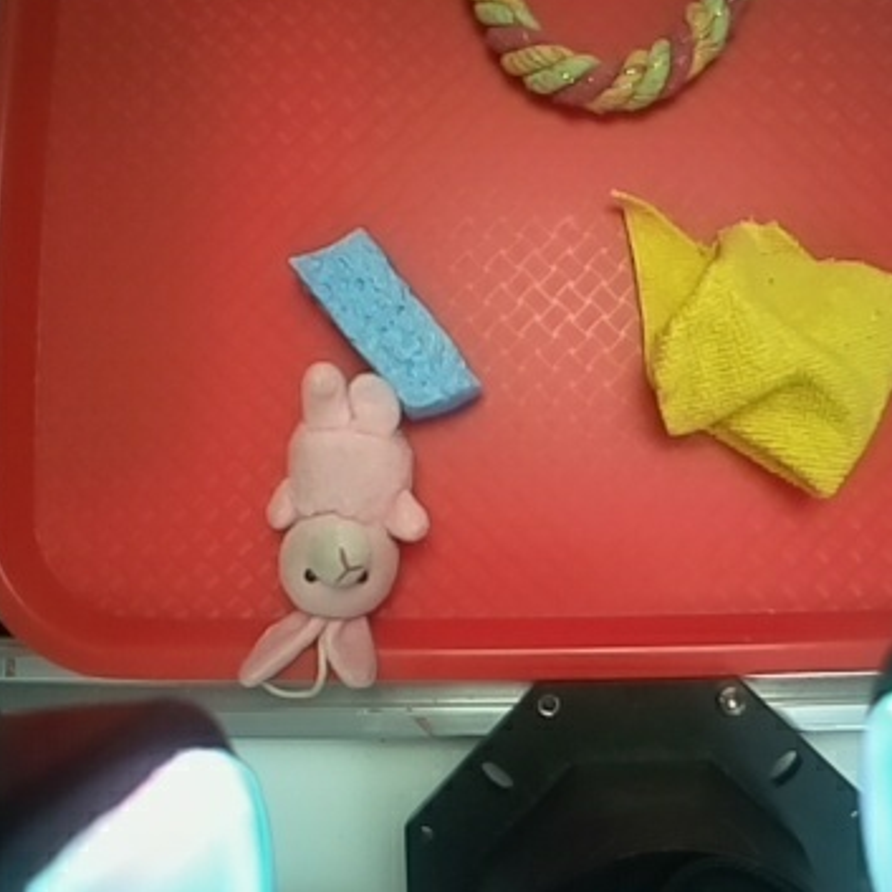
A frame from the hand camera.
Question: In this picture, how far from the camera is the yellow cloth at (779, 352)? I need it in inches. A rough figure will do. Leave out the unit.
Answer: 10

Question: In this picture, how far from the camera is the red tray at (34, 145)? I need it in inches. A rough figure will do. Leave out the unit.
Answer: 11

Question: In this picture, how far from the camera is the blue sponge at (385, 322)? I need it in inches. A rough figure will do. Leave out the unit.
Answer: 10

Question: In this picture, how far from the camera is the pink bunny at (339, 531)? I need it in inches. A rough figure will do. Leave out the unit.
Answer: 10

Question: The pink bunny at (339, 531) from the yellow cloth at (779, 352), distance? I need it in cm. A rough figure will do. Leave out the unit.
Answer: 14

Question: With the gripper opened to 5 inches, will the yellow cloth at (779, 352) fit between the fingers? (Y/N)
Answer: Y

